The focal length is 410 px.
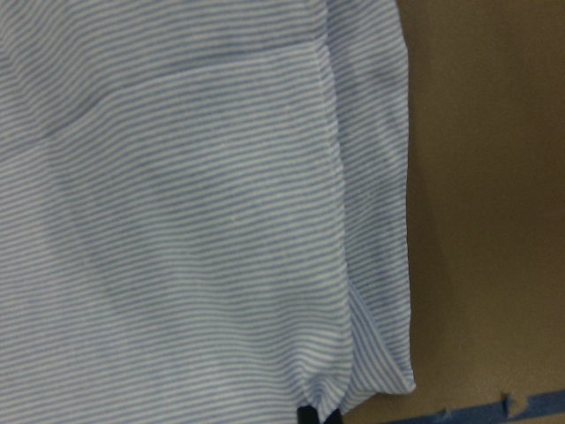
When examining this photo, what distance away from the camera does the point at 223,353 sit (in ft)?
0.530

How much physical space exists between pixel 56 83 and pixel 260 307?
11.7 cm

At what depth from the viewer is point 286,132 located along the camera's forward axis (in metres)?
0.150

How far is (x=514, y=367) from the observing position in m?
0.170

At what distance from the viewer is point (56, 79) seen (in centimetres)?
15.7

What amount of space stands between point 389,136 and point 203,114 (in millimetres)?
72

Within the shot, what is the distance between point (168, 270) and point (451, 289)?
0.377 ft

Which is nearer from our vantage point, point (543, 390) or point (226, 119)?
point (226, 119)

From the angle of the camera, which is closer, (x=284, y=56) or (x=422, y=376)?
(x=284, y=56)

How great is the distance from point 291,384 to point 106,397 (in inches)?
2.95

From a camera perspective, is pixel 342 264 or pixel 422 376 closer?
pixel 342 264

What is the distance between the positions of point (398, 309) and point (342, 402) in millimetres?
42

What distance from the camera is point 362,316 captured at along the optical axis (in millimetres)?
155

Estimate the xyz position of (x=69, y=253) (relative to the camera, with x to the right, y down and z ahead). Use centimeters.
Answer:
(-8.6, 1.7, 16.4)

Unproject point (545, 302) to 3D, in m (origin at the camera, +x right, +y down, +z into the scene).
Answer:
(0.107, 0.038, 0.167)

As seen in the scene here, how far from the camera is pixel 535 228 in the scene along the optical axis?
16.4 cm

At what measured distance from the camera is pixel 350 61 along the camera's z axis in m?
0.157

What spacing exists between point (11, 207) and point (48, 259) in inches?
1.06

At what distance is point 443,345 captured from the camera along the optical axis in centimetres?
17.1

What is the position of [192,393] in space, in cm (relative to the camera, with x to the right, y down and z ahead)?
(-3.6, 7.2, 16.1)

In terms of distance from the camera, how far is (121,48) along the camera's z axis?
146 mm
